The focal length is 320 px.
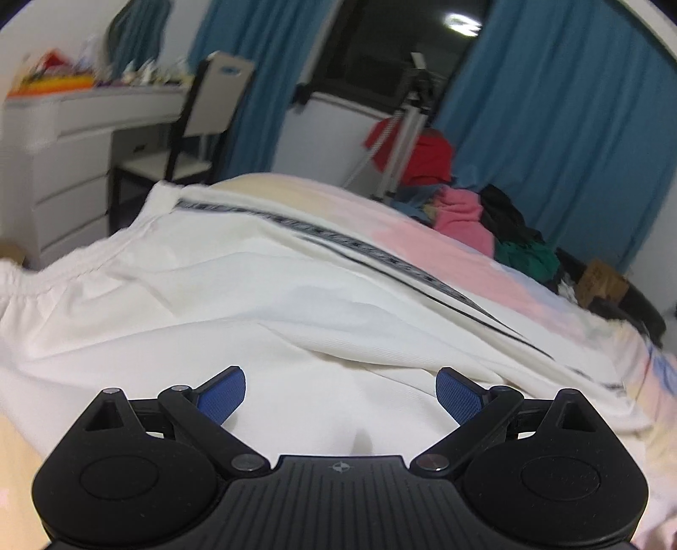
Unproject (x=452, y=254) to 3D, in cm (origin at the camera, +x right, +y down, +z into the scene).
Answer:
(24.8, -9.1, 67.5)

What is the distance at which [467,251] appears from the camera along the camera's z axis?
2.380 feet

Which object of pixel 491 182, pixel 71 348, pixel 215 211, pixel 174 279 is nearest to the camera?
pixel 71 348

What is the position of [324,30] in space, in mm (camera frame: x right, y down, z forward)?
(-105, -1634, 1448)

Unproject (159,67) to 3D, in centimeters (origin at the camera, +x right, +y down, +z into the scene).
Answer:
(-107.4, -134.6, 127.3)

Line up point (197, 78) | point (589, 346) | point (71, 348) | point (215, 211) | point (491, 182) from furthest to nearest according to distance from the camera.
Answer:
point (491, 182) > point (197, 78) > point (589, 346) > point (215, 211) > point (71, 348)

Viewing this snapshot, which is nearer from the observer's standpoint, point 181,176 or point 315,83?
point 181,176

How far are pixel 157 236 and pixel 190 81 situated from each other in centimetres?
150.1

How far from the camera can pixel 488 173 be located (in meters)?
1.540

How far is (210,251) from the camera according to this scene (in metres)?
0.360

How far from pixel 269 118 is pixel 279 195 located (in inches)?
53.62

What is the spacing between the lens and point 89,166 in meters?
0.822

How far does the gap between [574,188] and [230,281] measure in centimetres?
194.8

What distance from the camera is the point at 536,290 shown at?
2.307ft

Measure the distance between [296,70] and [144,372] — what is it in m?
1.886

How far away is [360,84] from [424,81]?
0.784m

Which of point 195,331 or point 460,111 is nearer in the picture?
point 195,331

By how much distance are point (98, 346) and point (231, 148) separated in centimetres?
193.6

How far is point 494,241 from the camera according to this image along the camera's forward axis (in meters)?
1.327

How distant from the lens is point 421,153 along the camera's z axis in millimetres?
1352

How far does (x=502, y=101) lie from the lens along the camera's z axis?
1336 mm

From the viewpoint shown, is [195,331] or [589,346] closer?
[195,331]

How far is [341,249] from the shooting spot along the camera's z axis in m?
0.451
